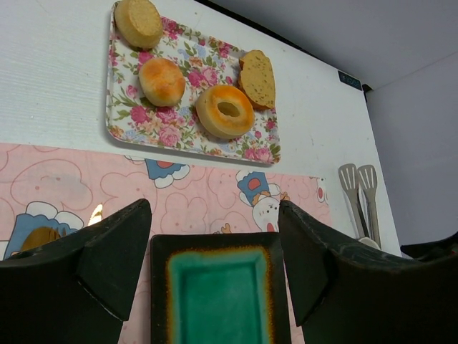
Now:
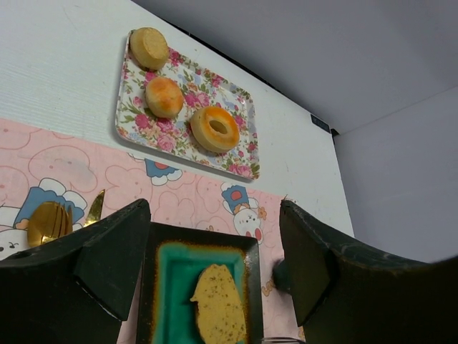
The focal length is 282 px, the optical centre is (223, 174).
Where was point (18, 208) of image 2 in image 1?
[6, 241]
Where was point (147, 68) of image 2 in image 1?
[139, 48]
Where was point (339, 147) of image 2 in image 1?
[372, 105]
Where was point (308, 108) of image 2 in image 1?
[334, 64]
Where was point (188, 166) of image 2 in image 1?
[196, 159]
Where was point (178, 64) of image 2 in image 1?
[177, 35]
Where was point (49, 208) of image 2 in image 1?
[41, 234]
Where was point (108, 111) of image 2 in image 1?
[97, 109]
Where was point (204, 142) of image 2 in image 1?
[213, 129]
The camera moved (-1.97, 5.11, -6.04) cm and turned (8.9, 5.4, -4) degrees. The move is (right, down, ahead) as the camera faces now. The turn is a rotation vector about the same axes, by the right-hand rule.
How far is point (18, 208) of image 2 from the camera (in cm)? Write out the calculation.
Same point in image 1: (6, 241)
Lens distortion: small
Without the rotation = (6, 241) rotated by (-8.9, -5.4, 4) degrees = (-59, 279)
Disparity in x = -59 − 18 = -77 px
Pixels from centre = -59 − 223 = -282 px
Depth = (focal length × move right − pixels from centre × move ahead) / disparity = (282 × (-1.97) − (-282) × (-6.04)) / (-77) = (-555.54 − 1703.28) / (-77) = -2258.82 / (-77) = 29.3 cm
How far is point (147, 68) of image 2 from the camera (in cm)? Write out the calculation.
Same point in image 1: (139, 48)
Lens distortion: small
Without the rotation = (139, 48) rotated by (-8.9, -5.4, 4) degrees = (122, 88)
Disparity in x = 122 − 147 = -25 px
Pixels from centre = 122 − 223 = -101 px
Depth = (focal length × move right − pixels from centre × move ahead) / disparity = (282 × (-1.97) − (-101) × (-6.04)) / (-25) = (-555.54 − 610.04) / (-25) = -1165.58 / (-25) = 46.6 cm
